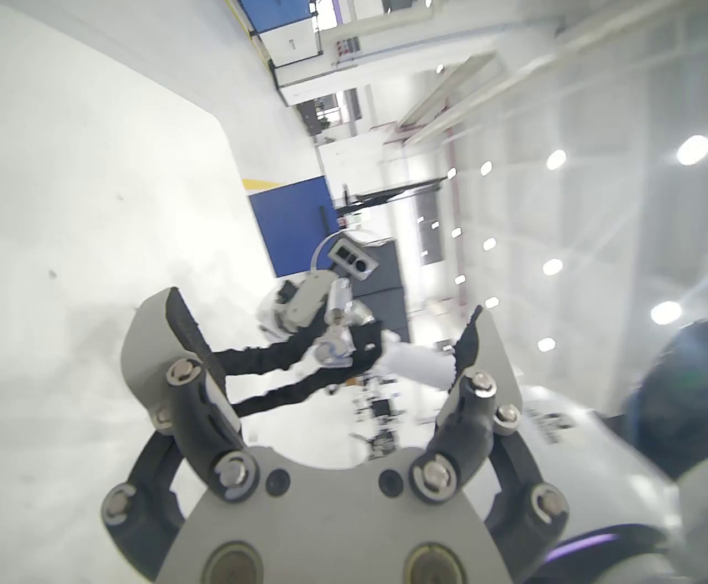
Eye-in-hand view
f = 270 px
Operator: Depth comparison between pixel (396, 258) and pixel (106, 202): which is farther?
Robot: Pixel (396, 258).
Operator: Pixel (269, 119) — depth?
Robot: 4.1 m.
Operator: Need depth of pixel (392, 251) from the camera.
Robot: 4.0 m.
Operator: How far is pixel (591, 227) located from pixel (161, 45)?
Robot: 5.2 m.
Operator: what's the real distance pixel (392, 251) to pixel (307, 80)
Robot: 3.5 m.
